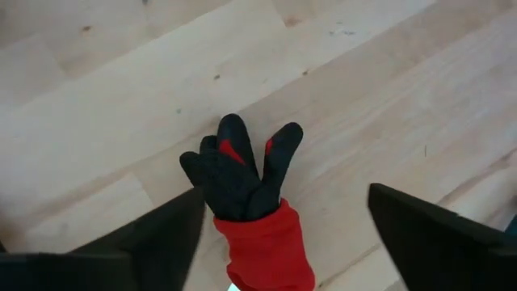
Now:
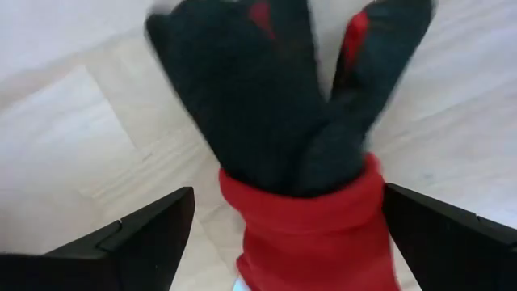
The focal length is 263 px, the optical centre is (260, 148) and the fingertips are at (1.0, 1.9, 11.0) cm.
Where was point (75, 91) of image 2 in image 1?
[125, 186]
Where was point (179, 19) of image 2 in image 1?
[197, 158]
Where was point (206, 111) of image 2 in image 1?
[207, 191]
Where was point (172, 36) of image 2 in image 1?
[193, 165]
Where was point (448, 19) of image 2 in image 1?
[312, 134]
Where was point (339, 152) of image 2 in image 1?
[267, 198]
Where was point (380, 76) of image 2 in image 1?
[281, 164]
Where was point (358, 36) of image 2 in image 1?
[268, 150]
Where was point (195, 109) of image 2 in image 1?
[202, 191]
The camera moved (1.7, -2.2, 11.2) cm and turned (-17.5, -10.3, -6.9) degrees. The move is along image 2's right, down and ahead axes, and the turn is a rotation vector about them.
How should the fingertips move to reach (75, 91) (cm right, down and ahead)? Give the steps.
Same point in image 1: (125, 186)
Lens distortion: small
Corrected for the turn = (125, 186) rotated by (17.5, 10.3, 6.9) degrees = (181, 92)
Parallax in x = 181 − 75 = 106 px
Pixels from centre = 181 − 260 = -79 px
Depth = (focal length × move right − pixels from centre × move ahead) ÷ parallax = (263 × 1.7 − (-79) × 11.2) ÷ 106 = (447.1 − (-884.8)) ÷ 106 = 1331.9 ÷ 106 = 12.6 cm
Right of the camera = (x − centre x) × depth ÷ focal length = (75 − 260) × 12.6 ÷ 263 = -8.9 cm
Down from the camera = (y − centre y) × depth ÷ focal length = (91 − 148) × 12.6 ÷ 263 = -2.7 cm
Offset = (right, down, depth) − fingertips = (-8.9, -2.7, 12.6) − (1.0, 1.9, 11.0) = (-9.9, -4.6, 1.6) cm
Would closing now pinch that exact spot? no
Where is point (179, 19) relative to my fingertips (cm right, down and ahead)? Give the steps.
Same point in image 1: (197, 158)
Lens distortion: small
Corrected for the turn = (197, 158) rotated by (17.5, 10.3, 6.9) degrees = (248, 72)
Parallax in x = 248 − 179 = 69 px
Pixels from centre = 248 − 260 = -12 px
Depth = (focal length × move right − pixels from centre × move ahead) ÷ parallax = (263 × 1.7 − (-12) × 11.2) ÷ 69 = (447.1 − (-134.4)) ÷ 69 = 581.5 ÷ 69 = 8.4 cm
Right of the camera = (x − centre x) × depth ÷ focal length = (179 − 260) × 8.4 ÷ 263 = -2.6 cm
Down from the camera = (y − centre y) × depth ÷ focal length = (19 − 148) × 8.4 ÷ 263 = -4.1 cm
Offset = (right, down, depth) − fingertips = (-2.6, -4.1, 8.4) − (1.0, 1.9, 11.0) = (-3.6, -6.0, -2.6) cm
Would closing now pinch that exact spot? no
